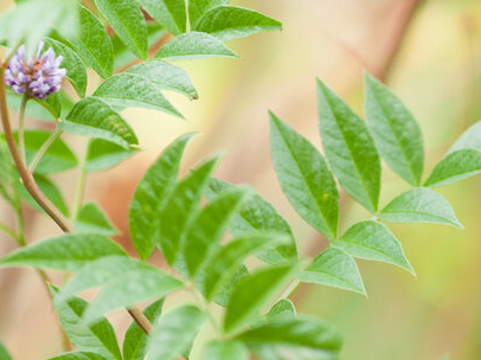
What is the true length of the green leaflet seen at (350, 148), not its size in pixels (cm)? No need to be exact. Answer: 4 centimetres
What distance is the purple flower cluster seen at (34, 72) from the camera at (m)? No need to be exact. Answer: 0.31 metres
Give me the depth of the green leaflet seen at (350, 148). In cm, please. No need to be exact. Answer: 35 centimetres
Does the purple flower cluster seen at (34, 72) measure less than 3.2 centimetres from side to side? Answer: Yes
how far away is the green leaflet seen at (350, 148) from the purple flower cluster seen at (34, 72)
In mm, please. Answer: 79 millimetres
